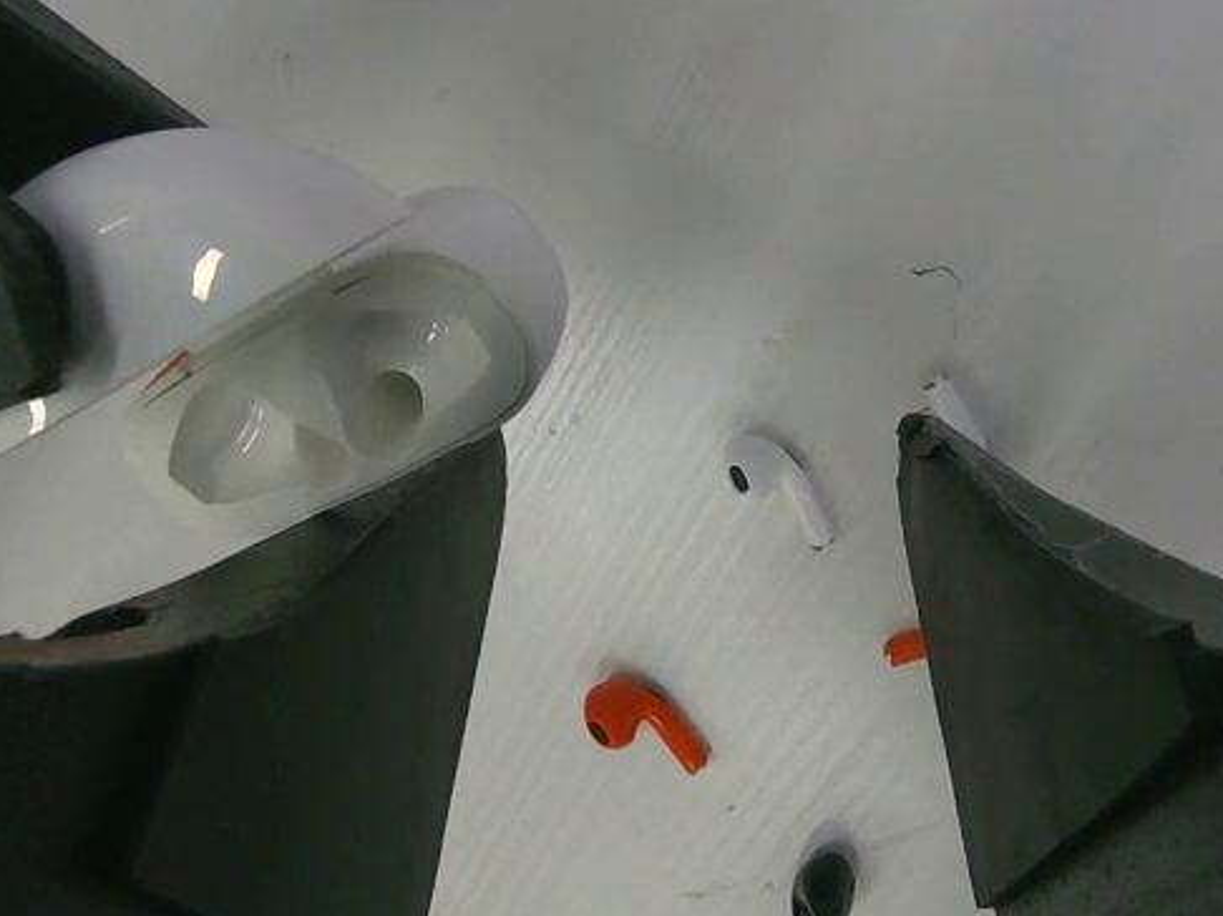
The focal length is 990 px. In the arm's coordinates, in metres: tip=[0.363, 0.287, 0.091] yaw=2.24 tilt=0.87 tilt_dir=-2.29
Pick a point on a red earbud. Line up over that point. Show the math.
Red earbud: at (620, 703)
Where the gripper would land: (771, 384)
Offset right in the picture ≈ -0.035 m
Offset up in the picture ≈ -0.075 m
Picture right, in the arm's axes = (cos(yaw), sin(yaw)) = (cos(2.24), sin(2.24)) = (-0.620, 0.784)
Picture up, in the arm's axes = (-sin(yaw), cos(yaw)) = (-0.784, -0.620)
Move = offset right × picture right + offset up × picture up = -0.035 × (-0.620, 0.784) + (-0.075) × (-0.784, -0.620) = (0.081, 0.019) m
New position = tip + move = (0.363, 0.287) + (0.081, 0.019) = (0.444, 0.306) m
Distance to move = √(0.081² + 0.019²) = 0.083 m
Already lined up (within 0.02 m)? 0.083 ≥ 0.02, so no
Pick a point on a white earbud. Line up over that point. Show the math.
White earbud: at (766, 469)
Where the gripper would land: (771, 384)
Offset right in the picture ≈ -0.001 m
Offset up in the picture ≈ -0.019 m
Picture right, in the arm's axes = (cos(yaw), sin(yaw)) = (cos(2.24), sin(2.24)) = (-0.620, 0.784)
Picture up, in the arm's axes = (-sin(yaw), cos(yaw)) = (-0.784, -0.620)
Move = offset right × picture right + offset up × picture up = -0.001 × (-0.620, 0.784) + (-0.019) × (-0.784, -0.620) = (0.016, 0.011) m
New position = tip + move = (0.363, 0.287) + (0.016, 0.011) = (0.379, 0.298) m
Distance to move = √(0.016² + 0.011²) = 0.019 m
Already lined up (within 0.02 m)? 0.019 < 0.02, so yes
